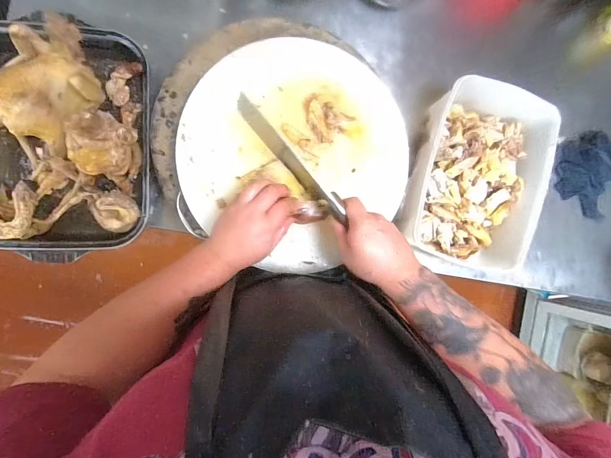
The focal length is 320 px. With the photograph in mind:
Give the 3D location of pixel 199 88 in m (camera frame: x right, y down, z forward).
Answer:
(-0.163, -0.215, 0.486)

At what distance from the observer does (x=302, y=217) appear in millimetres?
483

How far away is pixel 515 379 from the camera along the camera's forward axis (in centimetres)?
35.8

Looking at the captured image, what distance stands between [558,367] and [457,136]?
4.344 ft

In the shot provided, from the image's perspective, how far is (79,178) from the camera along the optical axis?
0.496 m

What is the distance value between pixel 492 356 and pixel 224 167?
42.3cm

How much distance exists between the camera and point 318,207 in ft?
1.622

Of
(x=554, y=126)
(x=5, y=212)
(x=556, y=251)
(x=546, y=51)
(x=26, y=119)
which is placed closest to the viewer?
(x=26, y=119)

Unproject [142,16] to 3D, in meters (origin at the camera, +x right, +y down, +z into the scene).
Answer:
(-0.314, -0.406, 0.602)

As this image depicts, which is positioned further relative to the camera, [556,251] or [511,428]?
[556,251]

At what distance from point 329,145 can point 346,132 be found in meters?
0.035

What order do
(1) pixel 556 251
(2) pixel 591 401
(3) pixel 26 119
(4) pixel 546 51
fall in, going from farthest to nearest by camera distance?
(2) pixel 591 401 → (4) pixel 546 51 → (1) pixel 556 251 → (3) pixel 26 119

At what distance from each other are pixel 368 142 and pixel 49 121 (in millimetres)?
505

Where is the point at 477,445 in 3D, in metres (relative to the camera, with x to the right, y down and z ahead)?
(0.099, 0.126, 0.195)

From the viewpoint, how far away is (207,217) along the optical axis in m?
0.480

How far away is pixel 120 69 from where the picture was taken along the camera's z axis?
545 millimetres

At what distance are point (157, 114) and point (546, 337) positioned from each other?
172.5 centimetres

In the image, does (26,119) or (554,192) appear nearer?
(26,119)

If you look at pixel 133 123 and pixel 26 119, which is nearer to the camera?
pixel 26 119

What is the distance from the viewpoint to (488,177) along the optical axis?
2.109ft

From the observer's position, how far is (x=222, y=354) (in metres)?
0.238

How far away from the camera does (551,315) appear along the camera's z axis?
1.444m

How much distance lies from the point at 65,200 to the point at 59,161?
6.7cm
